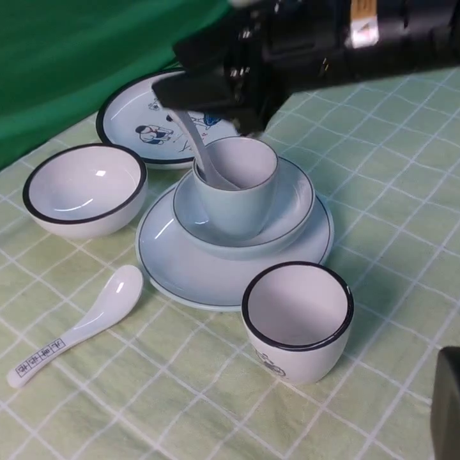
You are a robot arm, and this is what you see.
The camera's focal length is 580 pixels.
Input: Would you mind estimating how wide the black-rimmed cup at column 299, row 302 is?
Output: roughly 7.4 cm
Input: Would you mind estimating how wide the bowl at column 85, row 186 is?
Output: roughly 11.5 cm
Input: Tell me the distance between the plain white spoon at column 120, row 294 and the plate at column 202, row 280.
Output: roughly 7.0 cm
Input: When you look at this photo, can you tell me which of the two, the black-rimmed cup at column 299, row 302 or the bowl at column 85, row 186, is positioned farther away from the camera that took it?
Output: the bowl
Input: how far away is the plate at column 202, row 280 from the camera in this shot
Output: roughly 50.3 cm
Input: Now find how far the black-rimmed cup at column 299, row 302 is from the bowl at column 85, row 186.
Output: roughly 26.7 cm
